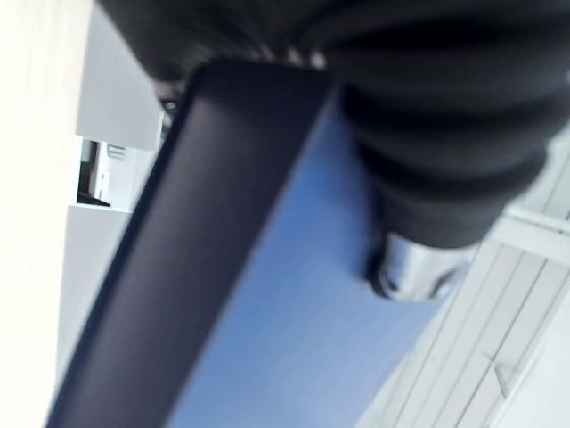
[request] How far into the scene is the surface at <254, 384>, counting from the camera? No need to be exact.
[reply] 3 inches.
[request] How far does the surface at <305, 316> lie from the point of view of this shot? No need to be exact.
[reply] Roughly 3 inches.
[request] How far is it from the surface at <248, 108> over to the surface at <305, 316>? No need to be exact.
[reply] About 2 inches, straight-line.
